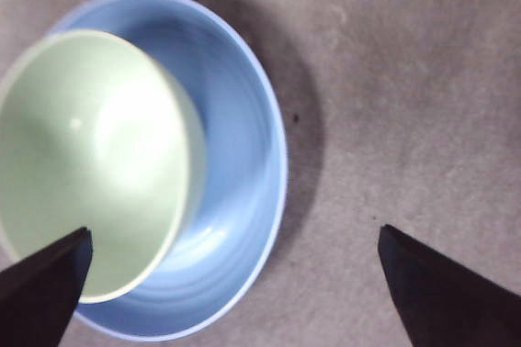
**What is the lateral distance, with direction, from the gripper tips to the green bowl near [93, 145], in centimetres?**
9.4 centimeters to the left

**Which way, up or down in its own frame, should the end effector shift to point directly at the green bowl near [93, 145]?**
down

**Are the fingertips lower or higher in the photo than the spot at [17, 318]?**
higher

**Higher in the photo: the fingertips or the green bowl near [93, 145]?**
the green bowl near [93, 145]

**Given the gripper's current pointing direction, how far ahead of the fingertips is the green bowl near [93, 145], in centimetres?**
15.1 centimeters

